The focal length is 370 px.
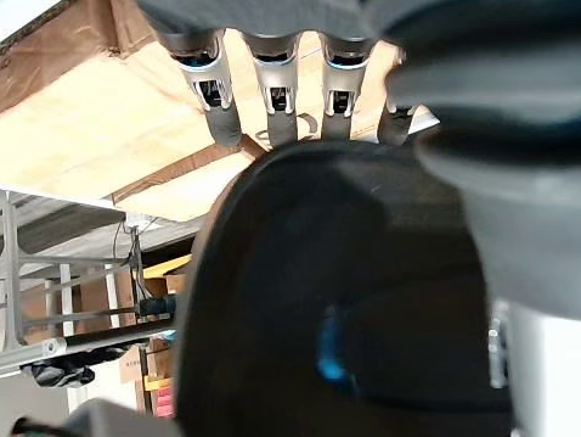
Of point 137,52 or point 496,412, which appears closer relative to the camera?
point 496,412

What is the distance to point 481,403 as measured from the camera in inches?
5.93

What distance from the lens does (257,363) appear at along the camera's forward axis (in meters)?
0.141

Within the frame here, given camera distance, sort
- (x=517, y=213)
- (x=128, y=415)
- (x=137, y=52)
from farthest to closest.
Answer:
1. (x=137, y=52)
2. (x=128, y=415)
3. (x=517, y=213)

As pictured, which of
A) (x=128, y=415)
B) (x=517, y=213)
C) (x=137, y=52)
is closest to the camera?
(x=517, y=213)

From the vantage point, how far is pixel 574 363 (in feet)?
0.179

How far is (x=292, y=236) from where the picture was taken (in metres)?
0.146

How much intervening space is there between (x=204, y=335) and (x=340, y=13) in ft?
0.332

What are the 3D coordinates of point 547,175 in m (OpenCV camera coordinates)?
(0.033, -0.005, 0.046)

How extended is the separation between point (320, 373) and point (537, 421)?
10.0 centimetres

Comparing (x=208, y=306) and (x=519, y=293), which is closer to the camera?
(x=519, y=293)

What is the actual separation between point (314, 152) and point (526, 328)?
9.1 centimetres

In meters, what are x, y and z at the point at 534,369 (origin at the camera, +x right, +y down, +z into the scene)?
(0.041, 0.025, 0.061)

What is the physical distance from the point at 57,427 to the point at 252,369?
0.069 m

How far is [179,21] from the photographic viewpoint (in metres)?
0.088

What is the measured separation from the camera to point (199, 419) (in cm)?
11.4

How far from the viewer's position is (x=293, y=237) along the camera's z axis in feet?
0.482

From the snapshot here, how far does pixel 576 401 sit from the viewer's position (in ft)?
0.187

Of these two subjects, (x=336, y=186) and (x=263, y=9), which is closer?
(x=263, y=9)

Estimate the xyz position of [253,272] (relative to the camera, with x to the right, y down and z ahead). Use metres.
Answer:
(-0.014, 0.020, 0.140)

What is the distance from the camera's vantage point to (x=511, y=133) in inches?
2.04

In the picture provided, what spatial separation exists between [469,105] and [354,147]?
83 mm

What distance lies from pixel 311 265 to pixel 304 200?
29mm
